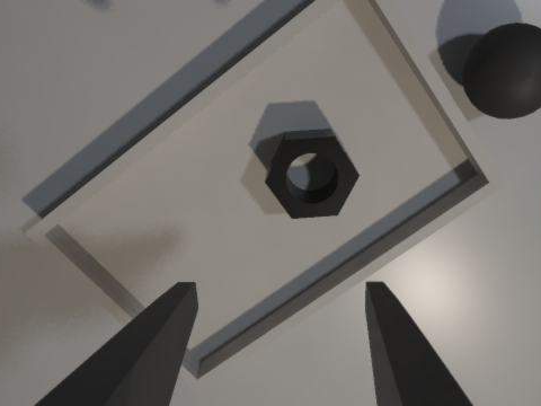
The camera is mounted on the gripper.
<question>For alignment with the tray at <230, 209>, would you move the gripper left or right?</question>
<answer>Left.</answer>
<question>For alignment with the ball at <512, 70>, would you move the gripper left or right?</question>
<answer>Right.</answer>
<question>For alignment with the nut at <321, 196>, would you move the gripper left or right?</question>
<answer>Right.</answer>
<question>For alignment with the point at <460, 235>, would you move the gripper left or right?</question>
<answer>Right.</answer>
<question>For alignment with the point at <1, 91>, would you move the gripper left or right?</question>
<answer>Left.</answer>
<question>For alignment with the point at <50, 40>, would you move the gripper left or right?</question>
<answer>Left.</answer>
